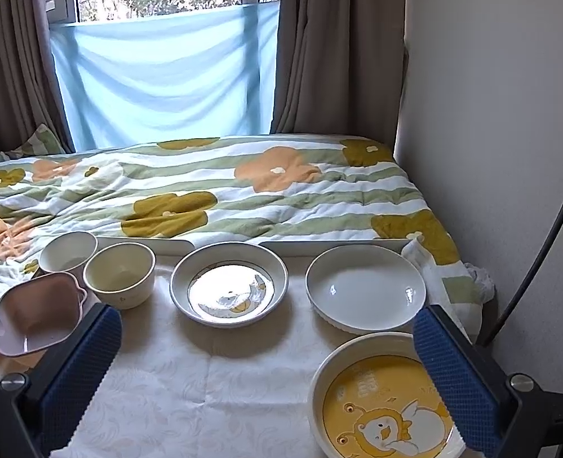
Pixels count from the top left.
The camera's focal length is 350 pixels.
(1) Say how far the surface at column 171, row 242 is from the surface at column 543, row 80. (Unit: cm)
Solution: 85.8 cm.
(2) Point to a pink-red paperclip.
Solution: I'd need a view that shows the pink-red paperclip, and this one doesn't.
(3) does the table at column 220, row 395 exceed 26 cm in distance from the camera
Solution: Yep.
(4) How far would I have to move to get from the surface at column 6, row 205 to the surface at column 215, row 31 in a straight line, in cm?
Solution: 115.9 cm.
